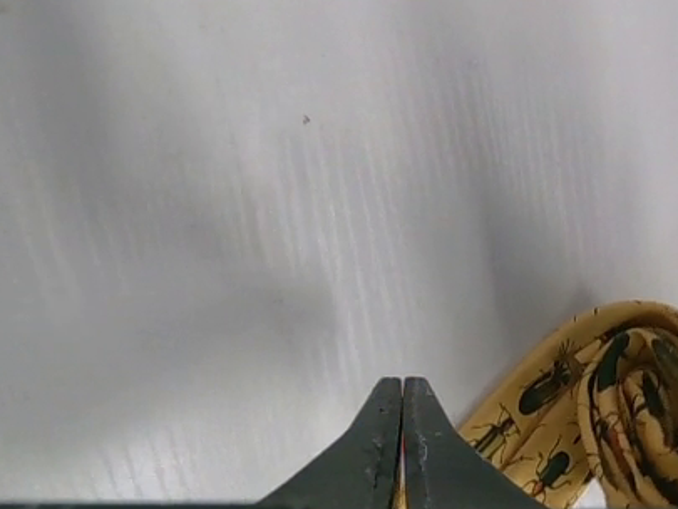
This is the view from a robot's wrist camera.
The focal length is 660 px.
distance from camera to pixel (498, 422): 20.1 centimeters
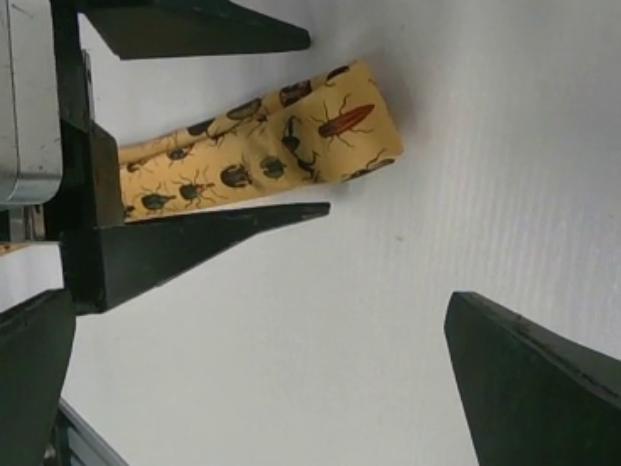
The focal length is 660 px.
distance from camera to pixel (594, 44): 20.2 centimeters
